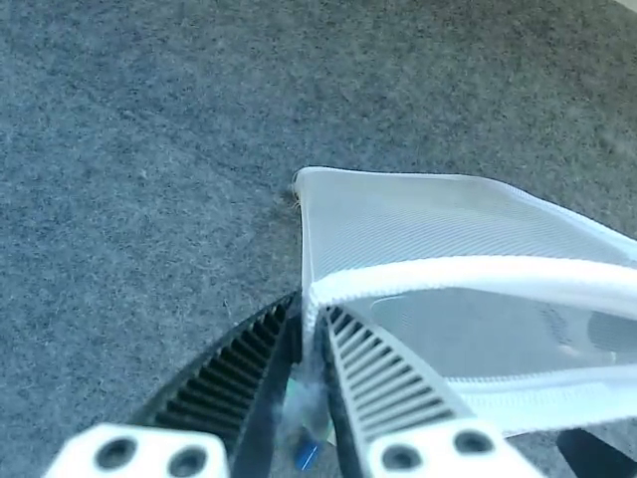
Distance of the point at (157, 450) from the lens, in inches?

Approximately 2.8 in

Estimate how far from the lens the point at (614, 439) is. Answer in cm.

Approximately 30.5 cm

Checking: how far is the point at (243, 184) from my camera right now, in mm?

Approximately 312 mm

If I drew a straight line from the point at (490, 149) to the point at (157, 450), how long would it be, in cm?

Approximately 32.9 cm

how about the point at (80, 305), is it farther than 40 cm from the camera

No

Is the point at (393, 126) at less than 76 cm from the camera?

Yes

